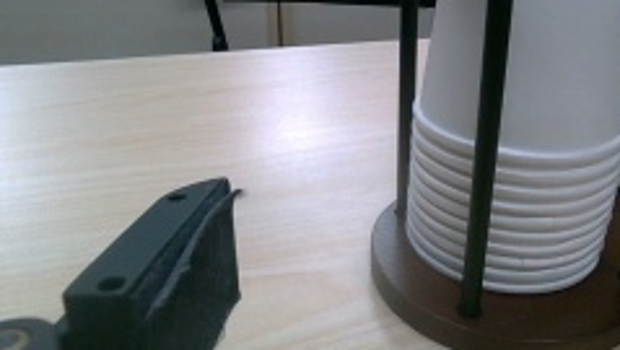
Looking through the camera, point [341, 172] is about 0.301 m away.
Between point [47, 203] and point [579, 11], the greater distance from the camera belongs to point [47, 203].
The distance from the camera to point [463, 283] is 0.177 m.
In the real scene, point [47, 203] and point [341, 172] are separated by 0.141 m, point to point.
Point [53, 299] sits 0.217 m from the camera.
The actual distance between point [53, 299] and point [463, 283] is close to 0.147 m.
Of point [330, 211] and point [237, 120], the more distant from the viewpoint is point [237, 120].
